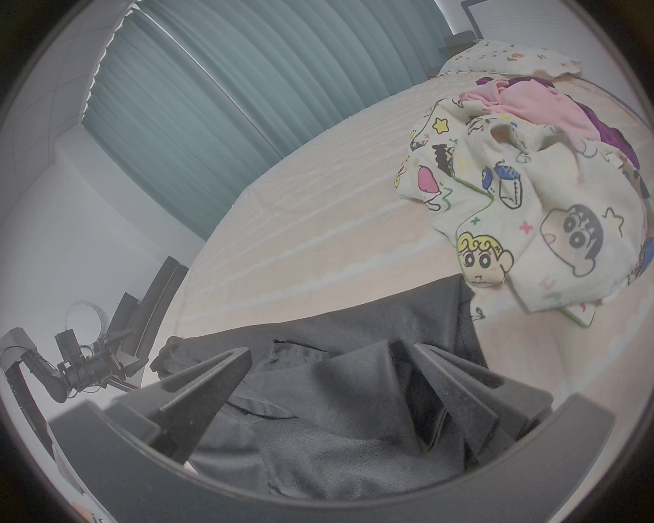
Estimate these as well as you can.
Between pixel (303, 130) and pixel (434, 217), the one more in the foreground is pixel (434, 217).
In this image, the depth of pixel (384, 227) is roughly twenty centimetres.
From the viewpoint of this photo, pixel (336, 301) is eighteen centimetres away.
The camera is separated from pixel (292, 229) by thirty-three centimetres.
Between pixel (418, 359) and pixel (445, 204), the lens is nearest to pixel (418, 359).
